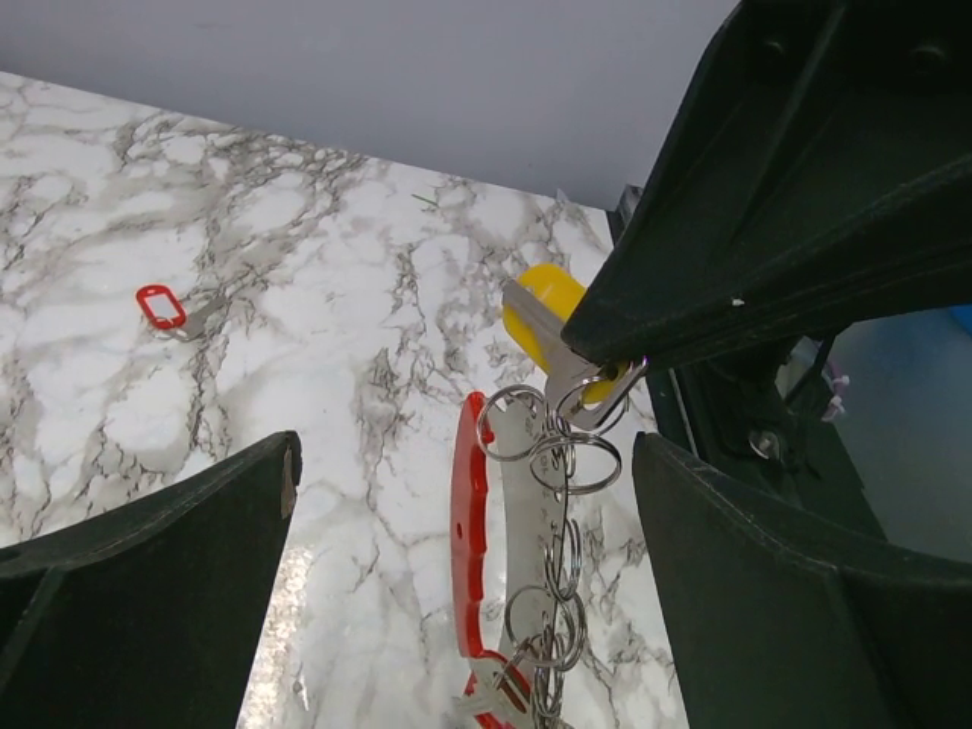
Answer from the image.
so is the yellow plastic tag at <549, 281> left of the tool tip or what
nope
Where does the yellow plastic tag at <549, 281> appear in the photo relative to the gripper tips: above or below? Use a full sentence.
In the photo, the yellow plastic tag at <549, 281> is above the gripper tips.
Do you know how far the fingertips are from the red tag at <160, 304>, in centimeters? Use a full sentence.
Measured at the fingertips, my distance to the red tag at <160, 304> is 35.0 centimeters.
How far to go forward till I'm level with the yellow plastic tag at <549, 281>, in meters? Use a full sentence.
Along the gripper's pointing direction, the yellow plastic tag at <549, 281> lies ahead of the fingertips by 0.034 meters.
